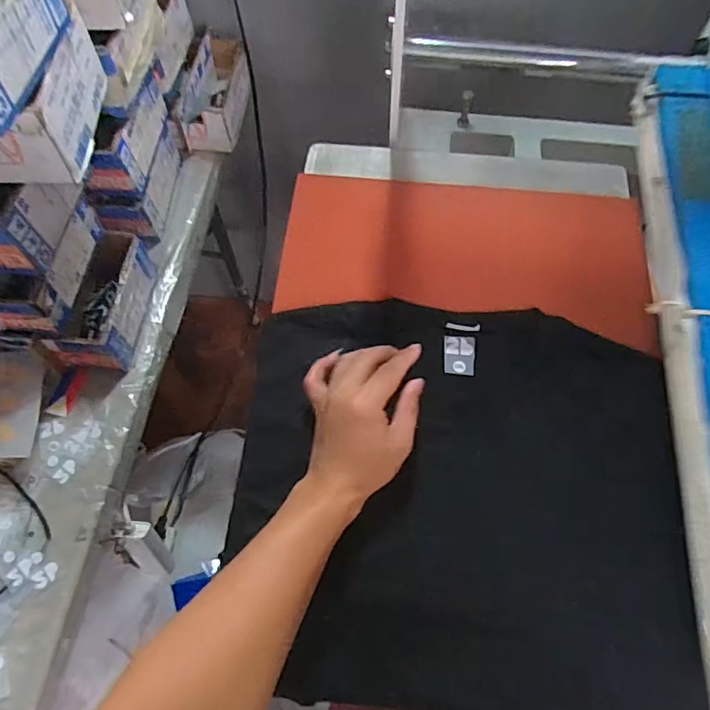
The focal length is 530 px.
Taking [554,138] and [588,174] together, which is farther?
[554,138]

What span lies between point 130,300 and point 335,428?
390mm

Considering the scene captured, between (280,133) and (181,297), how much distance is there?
0.411 m

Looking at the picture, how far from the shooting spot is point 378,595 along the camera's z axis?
453 millimetres

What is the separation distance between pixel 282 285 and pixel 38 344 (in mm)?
302

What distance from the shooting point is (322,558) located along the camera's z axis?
0.403 meters

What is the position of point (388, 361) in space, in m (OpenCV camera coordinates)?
(0.030, 0.006, 0.467)

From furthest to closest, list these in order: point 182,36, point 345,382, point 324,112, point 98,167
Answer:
point 324,112 → point 182,36 → point 98,167 → point 345,382

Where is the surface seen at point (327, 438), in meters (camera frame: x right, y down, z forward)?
(-0.022, 0.069, 0.438)

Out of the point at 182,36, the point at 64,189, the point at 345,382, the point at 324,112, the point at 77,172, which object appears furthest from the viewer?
the point at 324,112

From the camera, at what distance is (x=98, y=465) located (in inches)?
24.86

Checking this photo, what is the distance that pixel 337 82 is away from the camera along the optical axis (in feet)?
3.176

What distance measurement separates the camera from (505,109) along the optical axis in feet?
2.970

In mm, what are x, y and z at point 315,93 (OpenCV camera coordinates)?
(-70, -468, 969)

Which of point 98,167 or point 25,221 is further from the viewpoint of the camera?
point 98,167

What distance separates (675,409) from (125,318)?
1.958 feet

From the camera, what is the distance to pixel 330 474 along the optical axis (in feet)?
1.385

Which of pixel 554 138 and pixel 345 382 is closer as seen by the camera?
pixel 345 382

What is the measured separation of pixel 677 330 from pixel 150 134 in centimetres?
66.4

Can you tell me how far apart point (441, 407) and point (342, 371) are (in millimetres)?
108

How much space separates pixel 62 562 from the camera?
1.906 ft

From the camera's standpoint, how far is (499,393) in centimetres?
51.9

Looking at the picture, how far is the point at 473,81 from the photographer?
2.933ft
